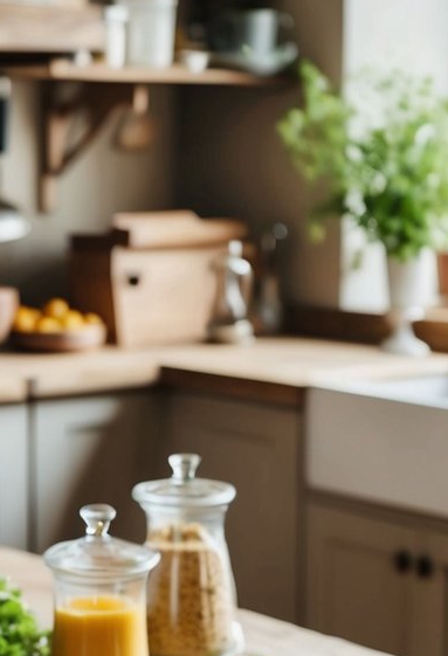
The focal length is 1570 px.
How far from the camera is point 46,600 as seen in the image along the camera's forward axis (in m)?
1.86

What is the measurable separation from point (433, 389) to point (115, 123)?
1.26 metres

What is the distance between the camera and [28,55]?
392 cm

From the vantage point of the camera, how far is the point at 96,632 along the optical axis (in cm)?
153

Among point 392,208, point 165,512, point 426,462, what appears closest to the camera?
point 165,512

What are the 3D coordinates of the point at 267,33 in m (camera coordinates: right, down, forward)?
(0.11, -0.78, 4.22)

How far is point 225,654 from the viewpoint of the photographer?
170cm

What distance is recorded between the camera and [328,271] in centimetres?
425

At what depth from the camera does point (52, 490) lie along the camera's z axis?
3532 mm

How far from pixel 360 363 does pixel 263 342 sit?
19.5 inches

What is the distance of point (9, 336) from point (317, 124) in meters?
1.01

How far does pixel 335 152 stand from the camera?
399 cm

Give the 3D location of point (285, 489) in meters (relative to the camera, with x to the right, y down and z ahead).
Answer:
(0.14, 0.36, 3.52)

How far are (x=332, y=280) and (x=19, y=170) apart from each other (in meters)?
0.89

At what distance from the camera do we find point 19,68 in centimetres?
388

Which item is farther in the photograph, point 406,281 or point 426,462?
point 406,281

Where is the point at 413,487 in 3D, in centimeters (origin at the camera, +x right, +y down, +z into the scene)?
(39, 33, 325)

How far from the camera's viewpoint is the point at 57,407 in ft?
11.6

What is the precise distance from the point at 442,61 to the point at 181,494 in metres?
2.88

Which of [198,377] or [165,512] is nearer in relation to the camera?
[165,512]

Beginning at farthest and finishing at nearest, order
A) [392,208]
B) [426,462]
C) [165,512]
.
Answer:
[392,208] → [426,462] → [165,512]

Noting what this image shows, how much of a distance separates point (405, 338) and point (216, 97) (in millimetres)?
1035

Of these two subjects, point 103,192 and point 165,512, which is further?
point 103,192
